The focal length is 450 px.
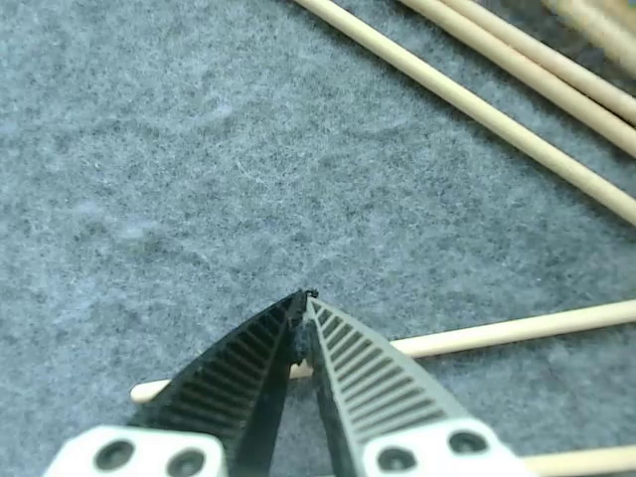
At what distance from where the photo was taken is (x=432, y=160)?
0.437 feet

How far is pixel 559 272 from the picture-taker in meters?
0.127

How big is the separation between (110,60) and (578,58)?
0.475 ft

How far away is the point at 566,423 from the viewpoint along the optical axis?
0.122m

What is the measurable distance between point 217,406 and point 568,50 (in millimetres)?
135

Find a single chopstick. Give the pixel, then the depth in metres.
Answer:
(497,333), 0.123 metres

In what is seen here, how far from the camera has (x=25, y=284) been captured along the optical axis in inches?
5.62

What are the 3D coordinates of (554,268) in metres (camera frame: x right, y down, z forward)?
(0.066, 0.009, 0.127)

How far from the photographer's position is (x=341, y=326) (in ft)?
0.347

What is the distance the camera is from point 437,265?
0.130 meters

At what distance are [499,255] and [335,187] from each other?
51 millimetres

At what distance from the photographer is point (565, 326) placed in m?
0.121

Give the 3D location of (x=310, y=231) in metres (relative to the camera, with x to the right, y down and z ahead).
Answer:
(-0.002, -0.002, 0.135)

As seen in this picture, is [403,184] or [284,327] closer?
[284,327]

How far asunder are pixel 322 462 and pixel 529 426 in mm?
58

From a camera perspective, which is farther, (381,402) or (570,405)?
(570,405)

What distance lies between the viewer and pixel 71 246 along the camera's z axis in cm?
14.2
